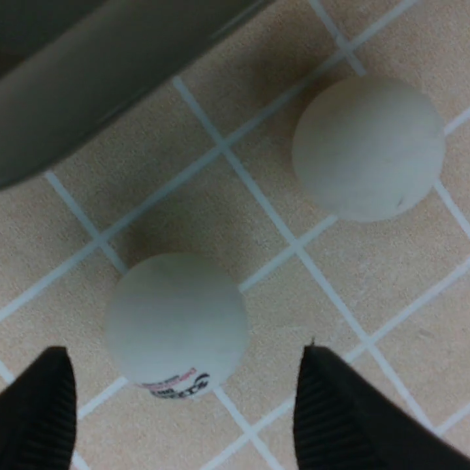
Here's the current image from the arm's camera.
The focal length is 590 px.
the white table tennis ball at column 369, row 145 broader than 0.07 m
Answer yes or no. no
